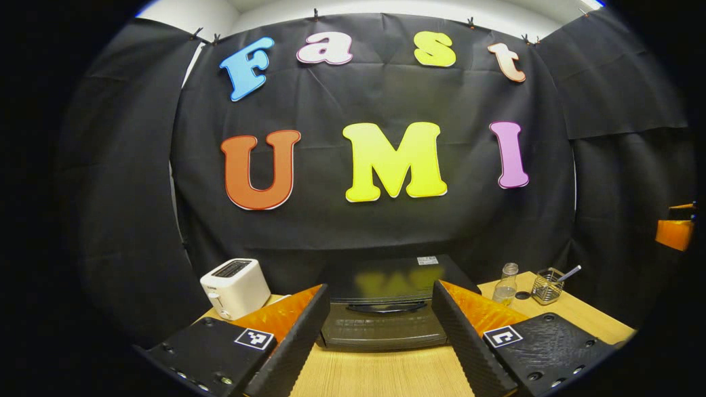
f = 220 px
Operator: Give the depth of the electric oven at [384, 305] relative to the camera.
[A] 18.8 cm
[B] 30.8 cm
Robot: [B] 30.8 cm
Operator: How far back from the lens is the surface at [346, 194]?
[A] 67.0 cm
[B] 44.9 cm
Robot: [A] 67.0 cm
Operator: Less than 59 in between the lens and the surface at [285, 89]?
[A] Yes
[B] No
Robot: [A] Yes
